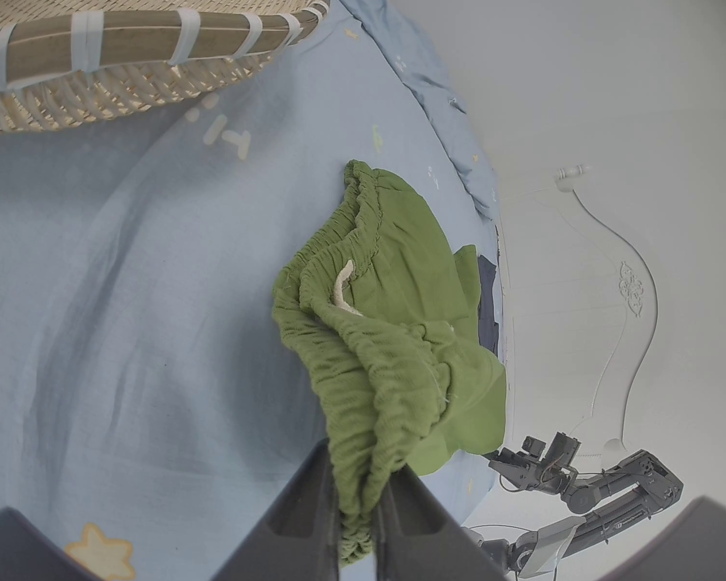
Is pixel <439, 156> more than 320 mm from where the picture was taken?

Yes

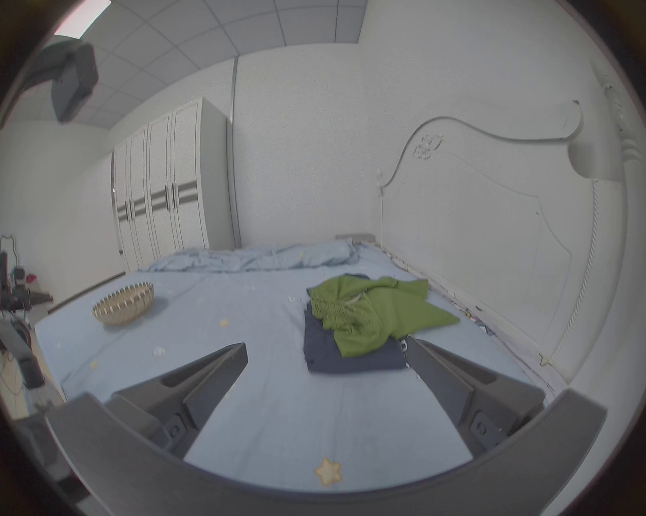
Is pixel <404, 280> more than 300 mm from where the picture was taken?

Yes

